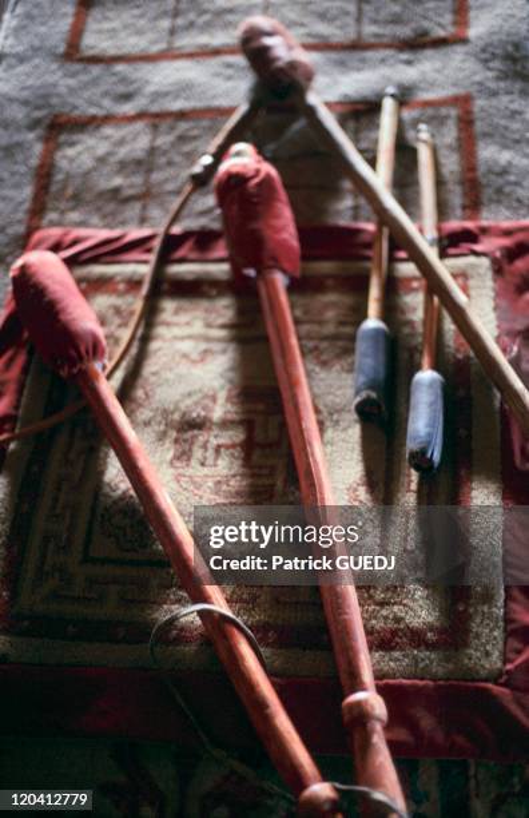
Q: The gray cloth wrapped mallet head at x=425, y=420 less wide than 0.01 metres? Yes or no?
A: No
Q: The blue-gray fabric wrapped stick head at x=372, y=369 less wide than 0.05 metres? Yes or no?
A: Yes
Q: Measure the drumstick at x=274, y=263 to the gray cloth wrapped mallet head at x=425, y=420, straight line. Round it.
A: 0.15 metres
